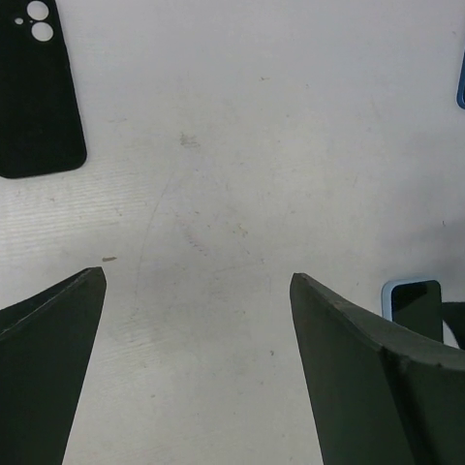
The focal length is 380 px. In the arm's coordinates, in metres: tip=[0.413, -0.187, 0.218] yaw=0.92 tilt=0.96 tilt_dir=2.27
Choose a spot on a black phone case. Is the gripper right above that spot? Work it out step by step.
Black phone case: pixel (21, 86)
Where the gripper would land: (137, 262)
Offset right in the picture ≈ -0.099 m
Offset up in the picture ≈ 0.145 m
Picture right, in the arm's axes = (cos(yaw), sin(yaw)) = (cos(0.92), sin(0.92)) = (0.606, 0.796)
Picture up, in the arm's axes = (-sin(yaw), cos(yaw)) = (-0.796, 0.606)
Move = offset right × picture right + offset up × picture up = -0.099 × (0.606, 0.796) + 0.145 × (-0.796, 0.606) = (-0.175, 0.009) m
Target = tip + move = (0.413, -0.187) + (-0.175, 0.009) = (0.238, -0.178) m
Distance to move = √((-0.175)² + 0.009²) = 0.175 m
Lined up (within 0.02 m)? 0.175 ≥ 0.02, so no
